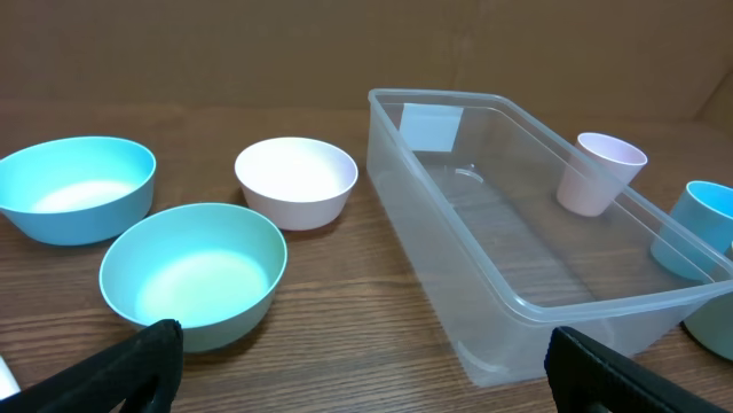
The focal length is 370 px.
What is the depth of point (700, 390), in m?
0.283
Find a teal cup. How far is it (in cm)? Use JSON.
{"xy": [703, 208], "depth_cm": 35.0}
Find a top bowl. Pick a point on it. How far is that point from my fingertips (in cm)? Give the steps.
Where the fingertips would meet: at (364, 339), depth ≈ 9.5 cm
Top bowl: at (296, 172), depth ≈ 41.6 cm
Forward = object depth - fingertip depth = 41.6 - 9.5 = 32.1 cm
Right of the fingertips ≈ -7.9 cm
Down from the fingertips ≈ -7.3 cm
Total distance = √(forward² + right² + down²) = √(32.1² + (-7.9)² + (-7.3)²) = 33.9 cm
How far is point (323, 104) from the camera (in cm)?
61.2
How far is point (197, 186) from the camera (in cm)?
39.6
